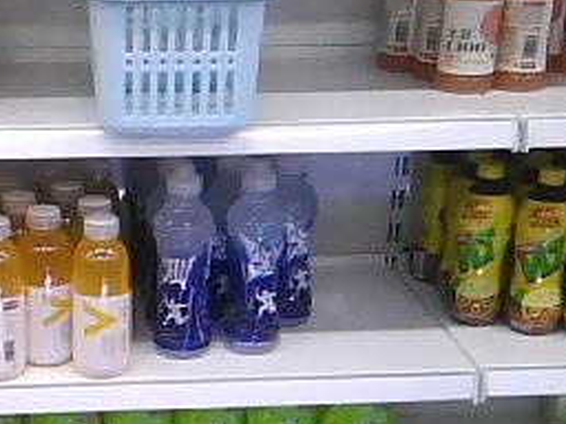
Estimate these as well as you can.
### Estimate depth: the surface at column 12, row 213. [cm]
122.6 cm

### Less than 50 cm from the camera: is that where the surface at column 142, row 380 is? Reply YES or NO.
NO

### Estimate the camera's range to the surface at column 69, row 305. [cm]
119.9 cm

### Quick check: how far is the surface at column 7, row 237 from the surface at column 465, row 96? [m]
0.538 m

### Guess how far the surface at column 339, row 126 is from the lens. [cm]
115.2 cm

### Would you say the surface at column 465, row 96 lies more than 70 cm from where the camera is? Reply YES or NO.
YES

